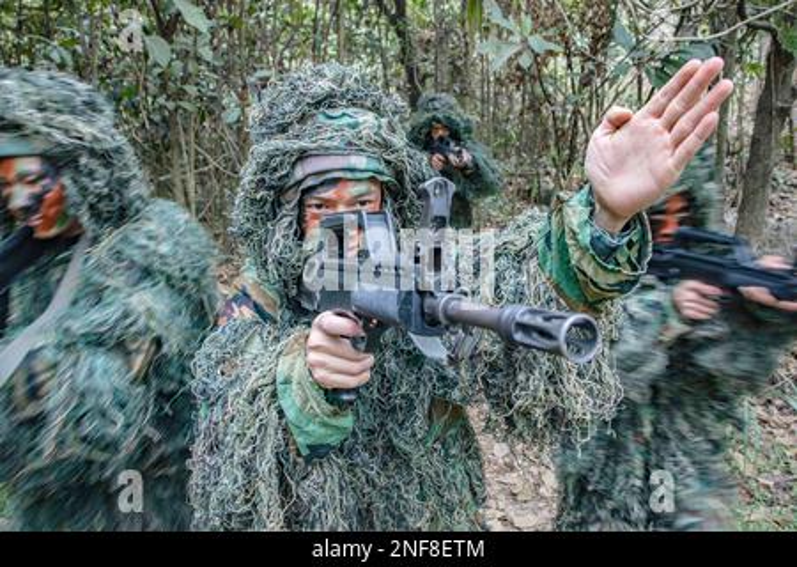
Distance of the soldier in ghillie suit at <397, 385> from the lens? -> The soldier in ghillie suit at <397, 385> sits about 152.8 cm away.
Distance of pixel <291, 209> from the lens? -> Pixel <291, 209> sits about 151.4 cm away.
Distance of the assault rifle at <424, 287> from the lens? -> The assault rifle at <424, 287> sits about 127.2 cm away.
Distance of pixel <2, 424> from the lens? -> Pixel <2, 424> sits about 138.3 cm away.
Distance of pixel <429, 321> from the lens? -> Pixel <429, 321> sits about 127.2 cm away.
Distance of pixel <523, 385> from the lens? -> Pixel <523, 385> sits about 146.6 cm away.
